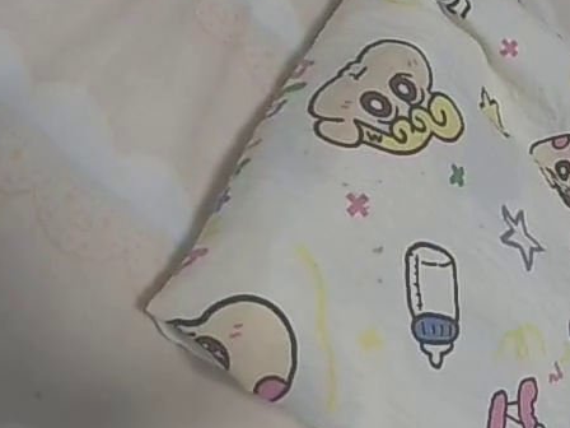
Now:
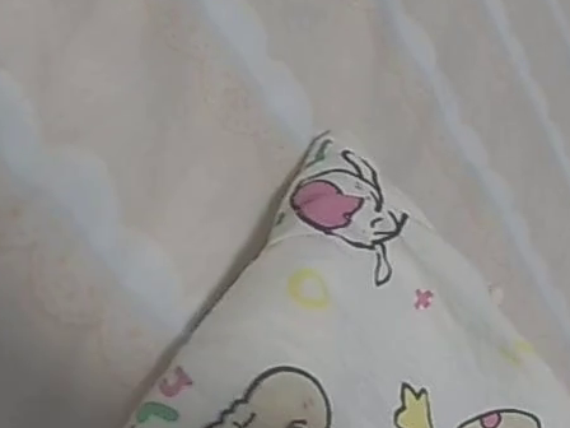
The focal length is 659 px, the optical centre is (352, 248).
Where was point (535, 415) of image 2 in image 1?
out of view
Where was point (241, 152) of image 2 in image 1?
out of view
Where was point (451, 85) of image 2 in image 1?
out of view
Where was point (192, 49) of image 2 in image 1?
out of view
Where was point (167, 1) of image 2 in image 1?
out of view
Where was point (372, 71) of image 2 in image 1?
out of view
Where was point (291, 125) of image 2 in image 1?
out of view
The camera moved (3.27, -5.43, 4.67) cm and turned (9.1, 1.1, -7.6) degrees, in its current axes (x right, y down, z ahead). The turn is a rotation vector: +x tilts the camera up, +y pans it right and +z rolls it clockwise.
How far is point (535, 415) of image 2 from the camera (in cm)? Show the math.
Same point in image 1: out of view, so can't triangulate
Depth ≈ 24.1 cm
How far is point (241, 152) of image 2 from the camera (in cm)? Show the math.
Same point in image 1: out of view, so can't triangulate
Depth ≈ 19.4 cm
